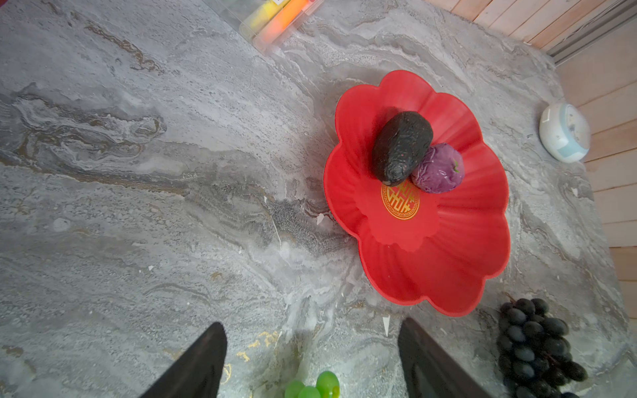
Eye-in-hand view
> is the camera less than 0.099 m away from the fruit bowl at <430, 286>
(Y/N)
N
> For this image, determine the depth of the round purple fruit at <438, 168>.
0.249 m
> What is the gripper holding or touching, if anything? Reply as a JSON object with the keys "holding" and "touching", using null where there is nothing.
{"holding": null, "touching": null}
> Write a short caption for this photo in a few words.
Scalloped dish on a marbled surface
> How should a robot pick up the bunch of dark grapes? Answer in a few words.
Gently, without squeezing hard
